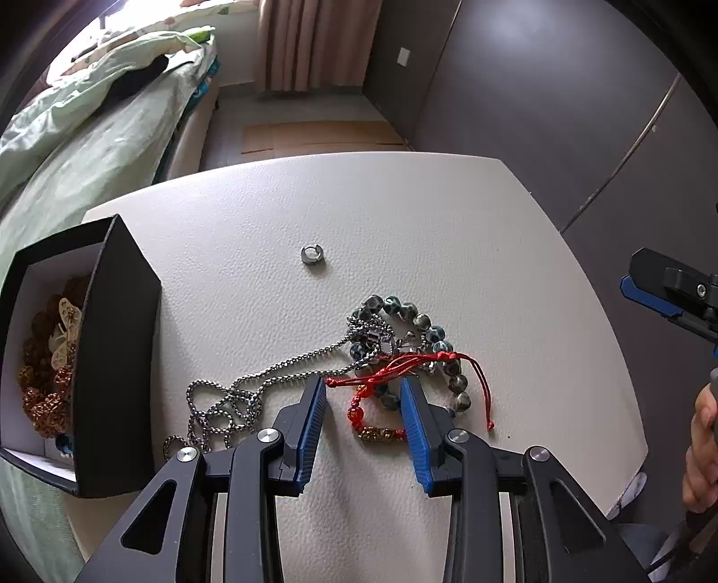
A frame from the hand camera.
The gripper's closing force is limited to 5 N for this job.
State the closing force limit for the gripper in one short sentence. The gripper's closing force limit is 5 N.
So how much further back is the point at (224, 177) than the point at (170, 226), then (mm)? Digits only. 26
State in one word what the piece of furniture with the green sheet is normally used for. Sleeping
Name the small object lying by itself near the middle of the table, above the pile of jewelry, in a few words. A small silver ring
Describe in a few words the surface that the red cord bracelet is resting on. A white textured tabletop
